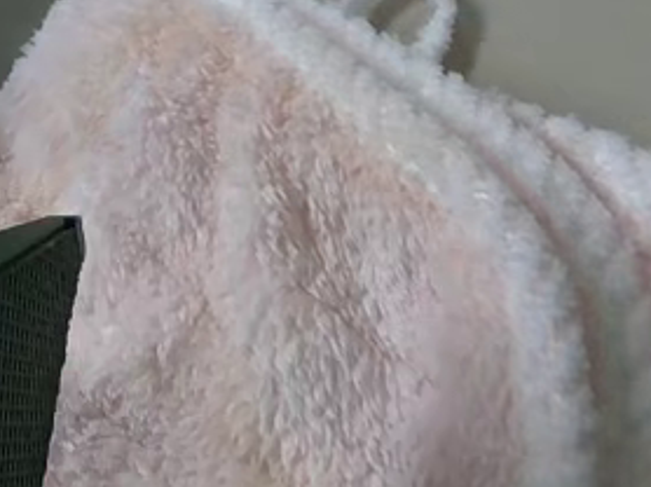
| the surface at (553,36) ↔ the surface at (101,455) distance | 0.116 m. |
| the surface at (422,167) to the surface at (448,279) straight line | 0.020 m. |
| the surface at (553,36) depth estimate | 0.184 m. |
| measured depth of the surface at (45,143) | 0.181 m. |
